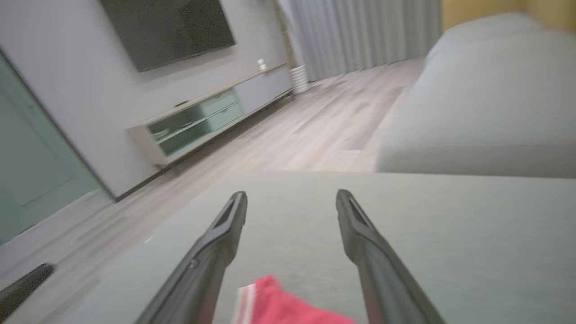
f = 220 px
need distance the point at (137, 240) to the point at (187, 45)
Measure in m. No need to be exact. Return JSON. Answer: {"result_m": 1.9}
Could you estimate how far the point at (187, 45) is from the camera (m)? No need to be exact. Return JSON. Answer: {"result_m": 2.2}
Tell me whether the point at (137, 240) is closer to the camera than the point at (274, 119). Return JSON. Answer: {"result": true}
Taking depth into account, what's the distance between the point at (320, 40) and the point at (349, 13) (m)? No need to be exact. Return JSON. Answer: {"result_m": 0.6}
